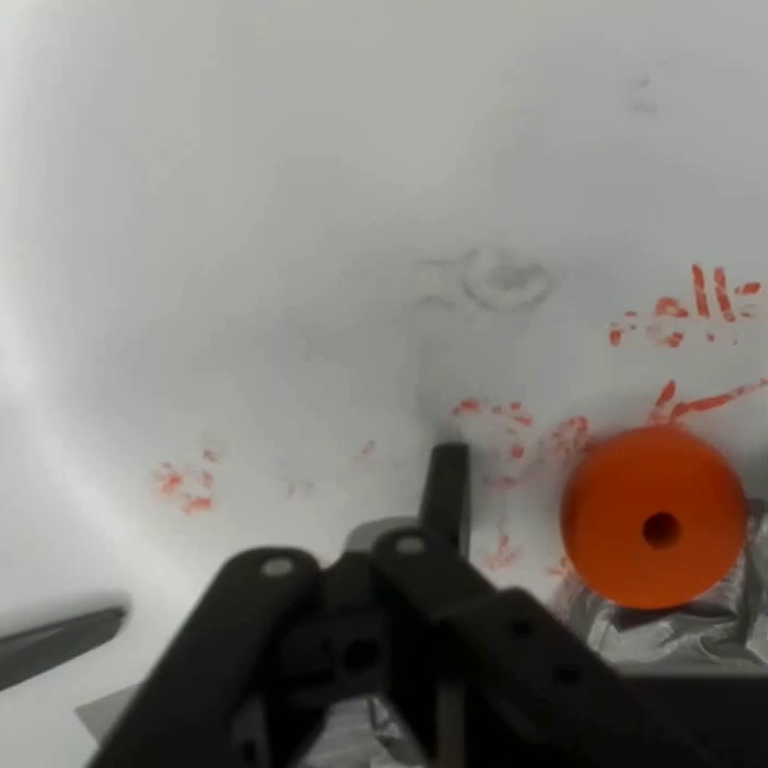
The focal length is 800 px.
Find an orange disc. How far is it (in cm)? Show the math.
Position in the image: (653, 520)
Endpoints: (564, 539), (743, 497)
Apparent span = √((743 - 564)² + (539 - 497)²) = 184 px
Actual span ≈ 3.6 cm
Distance from the camera = focal length · actual span / apparent span = 800 · 3.6 / 184 = 15.7 cm
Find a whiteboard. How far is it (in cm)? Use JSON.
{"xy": [269, 233], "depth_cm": 14.9}
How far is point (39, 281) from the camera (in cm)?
15.0
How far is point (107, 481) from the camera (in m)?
0.166
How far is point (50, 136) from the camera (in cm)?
14.1
